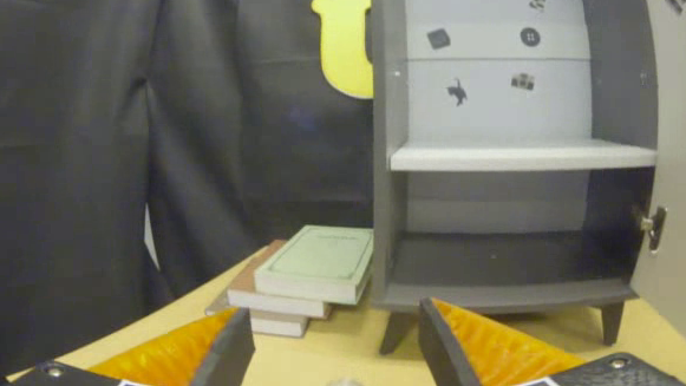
depth reading for the grey cabinet at (497, 58) (millimeters) = 650
proximity winner the spot at pixel (520, 324) vs the spot at pixel (73, 339) = spot at pixel (520, 324)
the spot at pixel (624, 163) depth (millimeters) = 384
Distance (the spot at pixel (73, 339), the spot at pixel (520, 324)) (millimeters) = 1120
